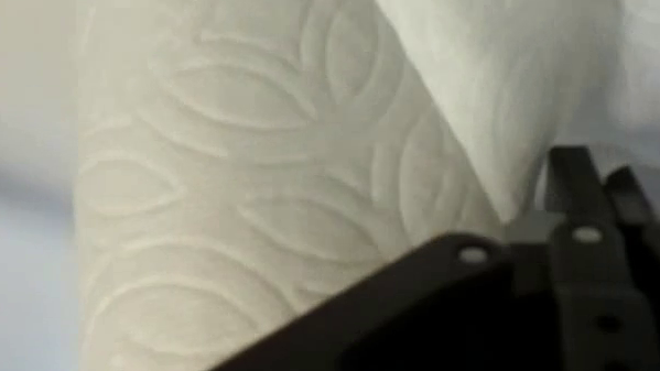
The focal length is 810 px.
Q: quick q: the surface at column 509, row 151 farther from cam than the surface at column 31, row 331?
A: No
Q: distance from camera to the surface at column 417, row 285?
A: The range from the camera to the surface at column 417, row 285 is 0.11 m.
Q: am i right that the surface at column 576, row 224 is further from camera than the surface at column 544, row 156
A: No
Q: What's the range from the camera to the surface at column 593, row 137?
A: The camera is separated from the surface at column 593, row 137 by 0.18 m.
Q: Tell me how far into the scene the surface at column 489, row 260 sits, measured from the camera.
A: The depth of the surface at column 489, row 260 is 0.12 m.
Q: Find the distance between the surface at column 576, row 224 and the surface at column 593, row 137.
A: A straight line from the surface at column 576, row 224 to the surface at column 593, row 137 would be 0.06 m long.
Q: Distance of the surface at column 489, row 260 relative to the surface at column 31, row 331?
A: The vector from the surface at column 31, row 331 to the surface at column 489, row 260 has a length of 0.71 m.
